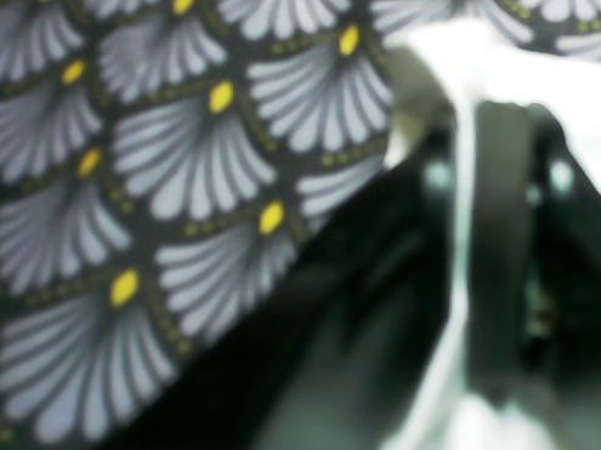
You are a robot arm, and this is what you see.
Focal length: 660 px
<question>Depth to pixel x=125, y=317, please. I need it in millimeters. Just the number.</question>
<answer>131</answer>
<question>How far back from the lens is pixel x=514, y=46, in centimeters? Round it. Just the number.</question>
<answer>12</answer>
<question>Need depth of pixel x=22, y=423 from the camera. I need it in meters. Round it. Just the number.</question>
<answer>0.13</answer>
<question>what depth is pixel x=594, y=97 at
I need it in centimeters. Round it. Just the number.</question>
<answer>11</answer>
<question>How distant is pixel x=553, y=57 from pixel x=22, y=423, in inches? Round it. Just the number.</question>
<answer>5</answer>
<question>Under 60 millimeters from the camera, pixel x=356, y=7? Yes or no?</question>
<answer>No</answer>
